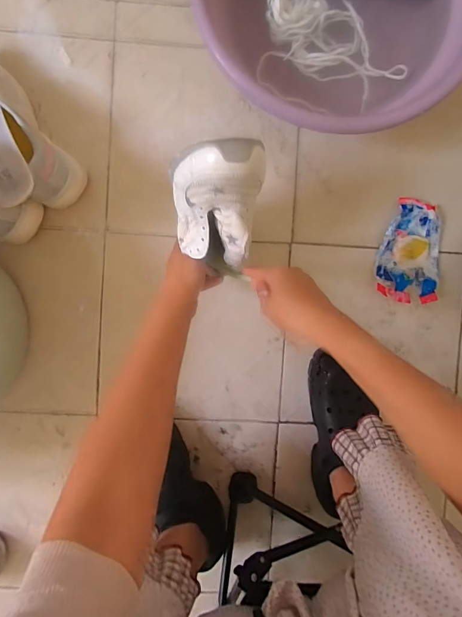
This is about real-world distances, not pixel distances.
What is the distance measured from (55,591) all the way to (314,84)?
0.56m

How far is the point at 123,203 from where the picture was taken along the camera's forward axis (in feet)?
1.77

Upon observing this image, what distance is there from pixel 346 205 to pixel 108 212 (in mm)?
386

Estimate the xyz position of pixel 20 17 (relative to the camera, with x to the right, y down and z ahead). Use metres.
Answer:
(-0.321, -0.450, 0.474)

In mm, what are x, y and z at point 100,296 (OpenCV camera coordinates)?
(-208, -31, 576)

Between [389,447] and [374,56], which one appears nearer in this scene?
[389,447]

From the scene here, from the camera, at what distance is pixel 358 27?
398 mm

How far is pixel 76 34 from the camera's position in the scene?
1.567ft

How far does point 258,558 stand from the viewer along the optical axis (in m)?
0.50

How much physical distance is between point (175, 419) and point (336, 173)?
1.570 feet

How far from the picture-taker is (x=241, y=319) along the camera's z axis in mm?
579

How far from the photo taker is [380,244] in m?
0.54

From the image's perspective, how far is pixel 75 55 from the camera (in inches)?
19.09

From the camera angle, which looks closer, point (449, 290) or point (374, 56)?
point (374, 56)

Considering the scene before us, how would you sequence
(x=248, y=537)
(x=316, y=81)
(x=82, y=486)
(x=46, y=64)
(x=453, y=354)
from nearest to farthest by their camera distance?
(x=82, y=486)
(x=316, y=81)
(x=46, y=64)
(x=453, y=354)
(x=248, y=537)

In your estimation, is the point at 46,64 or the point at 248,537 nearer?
the point at 46,64

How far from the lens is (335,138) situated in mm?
495

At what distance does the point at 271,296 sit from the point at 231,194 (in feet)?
0.39

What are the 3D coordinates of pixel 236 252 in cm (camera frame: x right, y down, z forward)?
(0.9, -7.4, 40.8)

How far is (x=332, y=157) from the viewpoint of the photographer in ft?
1.66

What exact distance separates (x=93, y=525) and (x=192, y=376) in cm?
31.7

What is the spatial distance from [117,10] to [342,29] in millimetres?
347

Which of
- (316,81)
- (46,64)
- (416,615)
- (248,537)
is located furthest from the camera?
(248,537)
